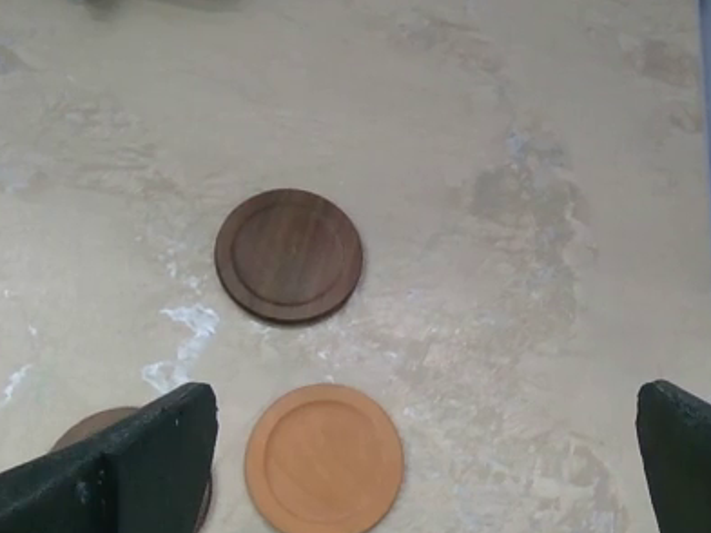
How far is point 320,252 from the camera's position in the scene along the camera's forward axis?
453mm

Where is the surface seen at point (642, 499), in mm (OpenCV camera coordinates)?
(180, 146, 422)

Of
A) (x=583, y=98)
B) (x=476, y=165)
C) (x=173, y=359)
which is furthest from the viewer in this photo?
(x=583, y=98)

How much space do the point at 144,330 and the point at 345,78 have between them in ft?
0.726

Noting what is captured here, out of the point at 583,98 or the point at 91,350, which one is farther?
the point at 583,98

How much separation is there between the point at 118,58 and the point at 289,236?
16.8 cm

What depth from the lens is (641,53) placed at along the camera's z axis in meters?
0.557

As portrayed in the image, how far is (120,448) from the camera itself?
10.8 centimetres

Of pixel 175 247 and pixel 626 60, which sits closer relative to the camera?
pixel 175 247

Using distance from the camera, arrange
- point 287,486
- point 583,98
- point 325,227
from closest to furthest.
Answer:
point 287,486, point 325,227, point 583,98

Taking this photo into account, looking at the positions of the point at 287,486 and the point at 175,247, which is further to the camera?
the point at 175,247

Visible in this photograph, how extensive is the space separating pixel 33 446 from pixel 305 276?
177 mm

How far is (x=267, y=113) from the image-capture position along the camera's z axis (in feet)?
1.619

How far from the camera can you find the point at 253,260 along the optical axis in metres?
0.445

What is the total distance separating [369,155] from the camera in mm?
491

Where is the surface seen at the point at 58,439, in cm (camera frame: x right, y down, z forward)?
(-16.1, 9.5, 39.9)

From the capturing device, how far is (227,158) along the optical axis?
0.477m

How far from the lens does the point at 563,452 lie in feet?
1.405

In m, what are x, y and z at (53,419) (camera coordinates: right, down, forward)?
(-0.165, 0.085, 0.403)

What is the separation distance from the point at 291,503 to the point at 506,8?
40.0cm

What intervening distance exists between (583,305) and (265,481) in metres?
0.235

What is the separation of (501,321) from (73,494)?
1.267 ft

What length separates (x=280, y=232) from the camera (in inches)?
17.88
